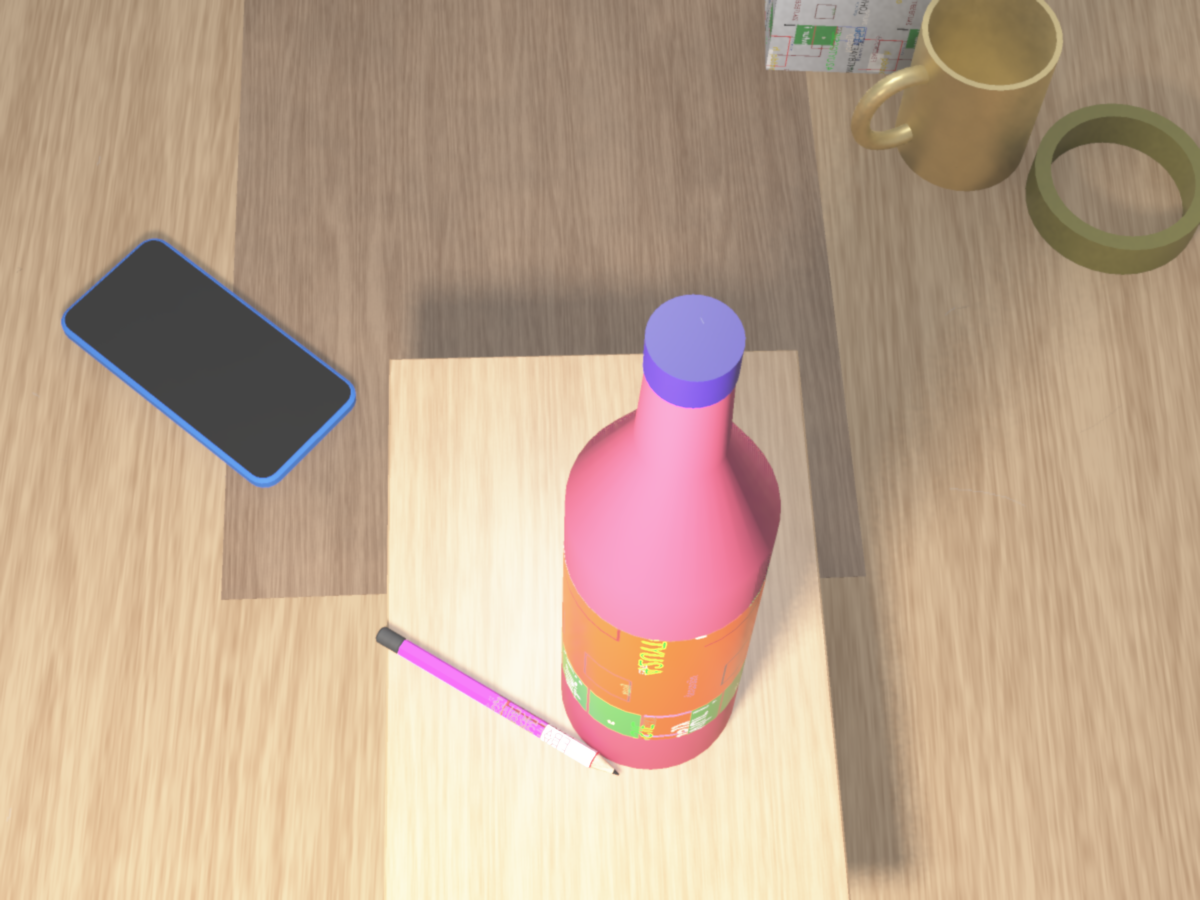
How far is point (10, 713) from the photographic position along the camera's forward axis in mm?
916

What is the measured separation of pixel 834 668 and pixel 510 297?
0.256m

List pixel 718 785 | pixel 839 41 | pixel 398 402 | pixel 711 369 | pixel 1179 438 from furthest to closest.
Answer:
pixel 839 41 > pixel 1179 438 > pixel 398 402 > pixel 718 785 > pixel 711 369

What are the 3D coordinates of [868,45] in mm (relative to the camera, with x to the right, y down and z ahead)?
(145, -219, 1072)

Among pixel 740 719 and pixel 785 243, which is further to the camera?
pixel 785 243

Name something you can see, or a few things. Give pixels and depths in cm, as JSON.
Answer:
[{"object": "mug", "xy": [961, 112], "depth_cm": 100.3}]

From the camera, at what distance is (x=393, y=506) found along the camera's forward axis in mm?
895

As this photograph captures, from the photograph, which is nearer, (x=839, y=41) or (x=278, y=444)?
(x=278, y=444)

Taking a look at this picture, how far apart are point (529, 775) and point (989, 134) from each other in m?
0.417

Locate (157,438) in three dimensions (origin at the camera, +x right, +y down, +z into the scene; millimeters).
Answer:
(-220, -6, 982)

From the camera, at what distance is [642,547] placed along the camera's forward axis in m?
0.663

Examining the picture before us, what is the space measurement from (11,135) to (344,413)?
0.253 meters

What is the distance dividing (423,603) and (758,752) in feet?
0.527

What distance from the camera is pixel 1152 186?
1.065m

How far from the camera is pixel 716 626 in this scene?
2.317ft

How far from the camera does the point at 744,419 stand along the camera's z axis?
0.919 m

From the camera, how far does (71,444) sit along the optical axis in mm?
979

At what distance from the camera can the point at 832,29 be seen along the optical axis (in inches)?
41.76
